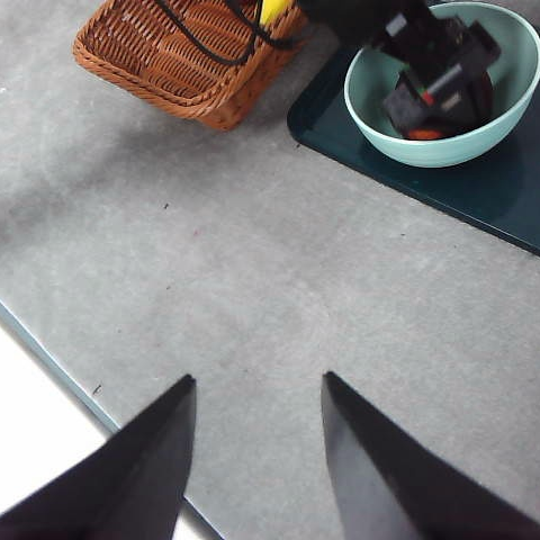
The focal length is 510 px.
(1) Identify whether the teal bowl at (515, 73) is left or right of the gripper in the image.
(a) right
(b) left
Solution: a
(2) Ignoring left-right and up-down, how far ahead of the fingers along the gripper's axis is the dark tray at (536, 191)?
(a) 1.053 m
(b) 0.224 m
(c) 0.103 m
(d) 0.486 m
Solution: b
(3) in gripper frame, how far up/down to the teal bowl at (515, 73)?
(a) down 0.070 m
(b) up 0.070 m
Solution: b
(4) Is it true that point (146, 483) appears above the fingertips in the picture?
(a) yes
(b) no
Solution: b
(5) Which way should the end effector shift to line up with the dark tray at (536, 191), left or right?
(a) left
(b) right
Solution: b
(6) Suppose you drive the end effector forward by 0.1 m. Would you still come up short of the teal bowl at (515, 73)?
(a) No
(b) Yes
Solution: b
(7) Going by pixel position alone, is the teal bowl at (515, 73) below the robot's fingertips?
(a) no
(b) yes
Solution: a
